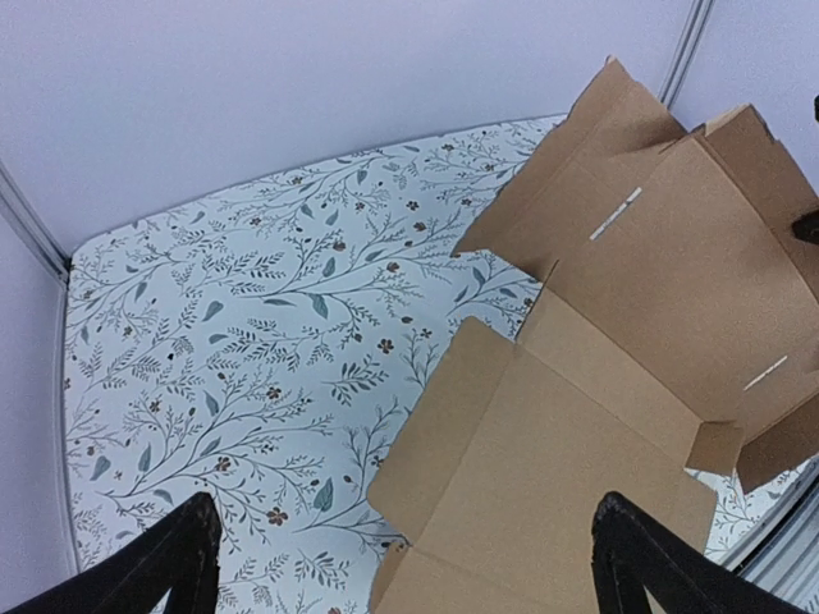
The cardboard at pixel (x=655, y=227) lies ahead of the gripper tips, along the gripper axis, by 25 cm.
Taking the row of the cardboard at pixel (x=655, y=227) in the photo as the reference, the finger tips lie below it.
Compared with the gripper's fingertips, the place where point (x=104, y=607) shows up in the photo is lower.
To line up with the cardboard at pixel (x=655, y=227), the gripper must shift right.
